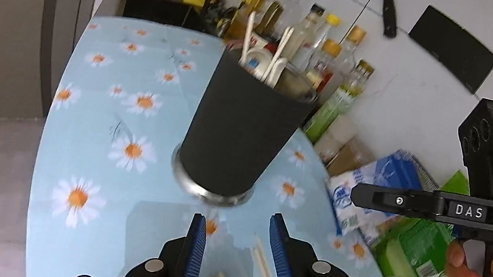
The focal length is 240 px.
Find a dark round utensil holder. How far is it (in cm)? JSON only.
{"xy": [243, 122], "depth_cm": 21.7}
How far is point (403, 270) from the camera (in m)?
0.303
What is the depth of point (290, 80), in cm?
27.0
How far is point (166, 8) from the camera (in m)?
0.881
